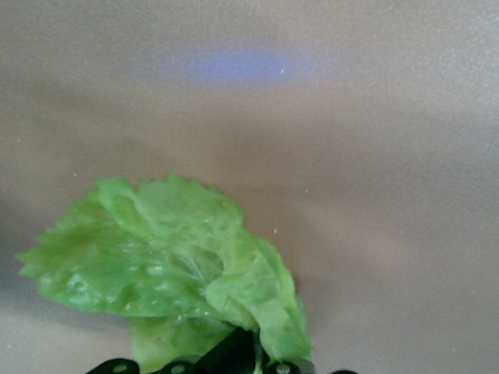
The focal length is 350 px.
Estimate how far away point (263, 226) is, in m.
0.13
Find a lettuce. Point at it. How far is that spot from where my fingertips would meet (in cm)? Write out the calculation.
Where the fingertips would meet: at (257, 343), depth ~ 16.4 cm
Lettuce: at (162, 253), depth ~ 13.2 cm
Ahead = object depth - fingertip depth = 13.2 - 16.4 = -3.2 cm
Right of the fingertips ~ -3.4 cm
Down from the fingertips ~ -4.6 cm
Distance = sqrt(ahead**2 + right**2 + down**2) = sqrt((-3.2)**2 + (-3.4)**2 + (-4.6)**2) = 6.6 cm
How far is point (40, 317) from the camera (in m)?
0.16
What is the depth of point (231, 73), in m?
0.11
